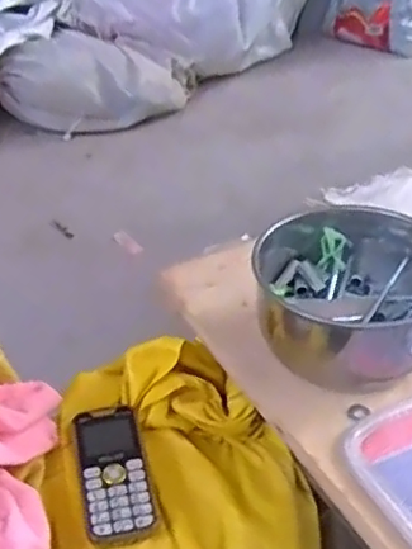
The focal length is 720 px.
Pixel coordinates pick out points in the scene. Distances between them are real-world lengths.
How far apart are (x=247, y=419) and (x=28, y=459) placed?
194 mm

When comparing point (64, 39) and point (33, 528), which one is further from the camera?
point (64, 39)

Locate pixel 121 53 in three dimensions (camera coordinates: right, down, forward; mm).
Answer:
(-239, -611, 2072)

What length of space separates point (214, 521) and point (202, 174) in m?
1.380

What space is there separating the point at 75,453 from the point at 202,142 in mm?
1496

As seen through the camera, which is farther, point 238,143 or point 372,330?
point 238,143

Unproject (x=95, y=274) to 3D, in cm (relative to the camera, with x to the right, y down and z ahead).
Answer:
(-25.4, 0.2, 165.2)

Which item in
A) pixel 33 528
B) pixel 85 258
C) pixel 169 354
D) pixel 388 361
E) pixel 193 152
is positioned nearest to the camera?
pixel 33 528

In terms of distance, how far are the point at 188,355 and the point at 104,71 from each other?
56.28 inches

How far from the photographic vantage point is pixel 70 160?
2033 millimetres

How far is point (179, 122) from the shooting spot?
212.2 centimetres

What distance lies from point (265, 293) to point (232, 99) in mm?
1659

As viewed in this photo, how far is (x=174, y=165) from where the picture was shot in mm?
1875

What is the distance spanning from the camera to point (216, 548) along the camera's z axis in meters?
0.550

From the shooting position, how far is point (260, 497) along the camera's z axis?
59.3 cm

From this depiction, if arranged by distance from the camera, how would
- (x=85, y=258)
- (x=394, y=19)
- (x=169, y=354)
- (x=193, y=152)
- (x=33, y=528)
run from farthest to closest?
(x=394, y=19) → (x=193, y=152) → (x=85, y=258) → (x=169, y=354) → (x=33, y=528)

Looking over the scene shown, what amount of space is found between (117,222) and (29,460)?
1.119 m

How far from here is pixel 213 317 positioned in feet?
2.215

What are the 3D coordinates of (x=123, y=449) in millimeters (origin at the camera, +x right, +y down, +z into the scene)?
(-69, 147, 588)

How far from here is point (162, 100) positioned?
2.106m

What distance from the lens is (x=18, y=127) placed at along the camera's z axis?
2.069 m

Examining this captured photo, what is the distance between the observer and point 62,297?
163.0cm

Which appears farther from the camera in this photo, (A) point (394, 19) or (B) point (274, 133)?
(A) point (394, 19)
